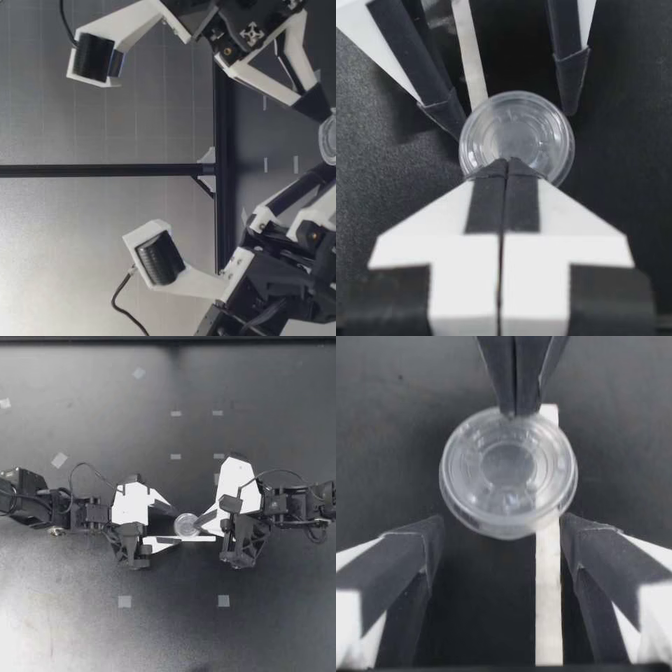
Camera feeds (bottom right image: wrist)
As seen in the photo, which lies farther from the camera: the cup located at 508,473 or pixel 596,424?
Pixel 596,424 is the farther one.

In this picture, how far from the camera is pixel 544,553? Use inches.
Close to 6.7 inches.

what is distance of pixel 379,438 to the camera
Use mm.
Roughly 194 millimeters.

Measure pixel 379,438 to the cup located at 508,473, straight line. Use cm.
Estimated: 7.2 centimeters.

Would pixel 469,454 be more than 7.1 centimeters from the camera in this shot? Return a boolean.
True

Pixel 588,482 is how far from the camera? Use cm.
That's 18.3 centimeters.

